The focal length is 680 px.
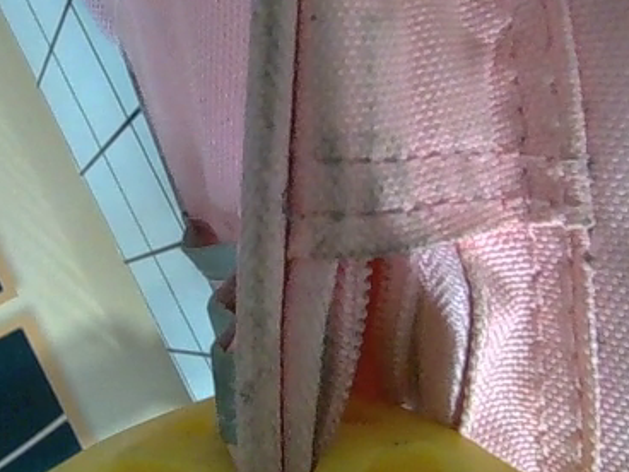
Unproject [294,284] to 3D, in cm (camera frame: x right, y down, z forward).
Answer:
(-0.2, 0.5, 7.1)

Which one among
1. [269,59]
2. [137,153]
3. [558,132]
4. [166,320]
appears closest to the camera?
[269,59]

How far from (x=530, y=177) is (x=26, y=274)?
2.318 ft

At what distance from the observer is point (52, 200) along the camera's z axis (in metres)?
0.728

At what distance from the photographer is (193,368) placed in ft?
2.122

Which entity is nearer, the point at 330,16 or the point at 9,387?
the point at 330,16

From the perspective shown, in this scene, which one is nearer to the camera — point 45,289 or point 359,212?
point 359,212

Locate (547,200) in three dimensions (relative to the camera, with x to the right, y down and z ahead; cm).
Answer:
(3.1, -0.5, 9.3)

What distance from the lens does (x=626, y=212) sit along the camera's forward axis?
0.094 m

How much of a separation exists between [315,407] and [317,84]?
0.034m

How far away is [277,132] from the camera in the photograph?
0.068 meters

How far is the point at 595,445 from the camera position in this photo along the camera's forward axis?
0.338 feet

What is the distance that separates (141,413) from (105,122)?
1.196 feet

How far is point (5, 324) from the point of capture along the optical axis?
0.696 m

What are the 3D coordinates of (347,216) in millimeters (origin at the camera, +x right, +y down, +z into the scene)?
(3, -2, 71)

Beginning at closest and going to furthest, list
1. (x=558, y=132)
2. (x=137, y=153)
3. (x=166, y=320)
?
(x=558, y=132), (x=137, y=153), (x=166, y=320)

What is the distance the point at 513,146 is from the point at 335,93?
32mm

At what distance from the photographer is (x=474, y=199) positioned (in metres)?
0.085

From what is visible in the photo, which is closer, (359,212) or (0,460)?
(359,212)

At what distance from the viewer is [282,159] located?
6.8 cm

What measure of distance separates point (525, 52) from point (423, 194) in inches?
1.08

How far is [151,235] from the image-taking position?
0.565m

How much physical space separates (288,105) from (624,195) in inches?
2.02
